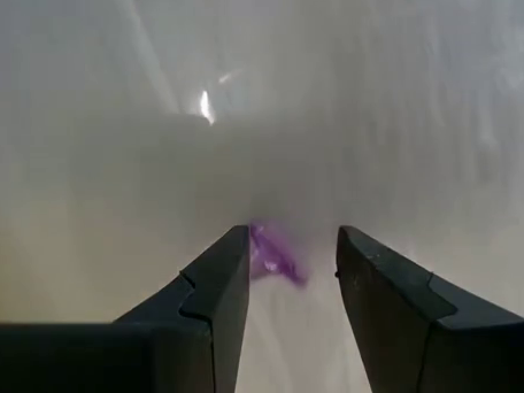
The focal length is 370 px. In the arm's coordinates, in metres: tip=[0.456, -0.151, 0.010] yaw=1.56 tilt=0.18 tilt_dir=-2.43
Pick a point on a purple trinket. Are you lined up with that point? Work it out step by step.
Purple trinket: pixel (275, 255)
Spot straight below the gripper: (303, 239)
Gap right in the image ≈ -0.009 m
Gap up in the image ≈ -0.005 m
Image right, in the arm's axes = (cos(yaw), sin(yaw)) = (cos(1.56), sin(1.56)) = (0.011, 1.000)
Image up, in the arm's axes = (-sin(yaw), cos(yaw)) = (-1.000, 0.011)
Move = gap right × image right + gap up × image up = -0.009 × (0.011, 1.000) + (-0.005) × (-1.000, 0.011) = (0.005, -0.009) m
New position = tip + move = (0.456, -0.151) + (0.005, -0.009) = (0.461, -0.160) m
Distance to move = √(0.005² + (-0.009)²) = 0.010 m
Lined up (within 0.02 m)? 0.010 < 0.02, so yes
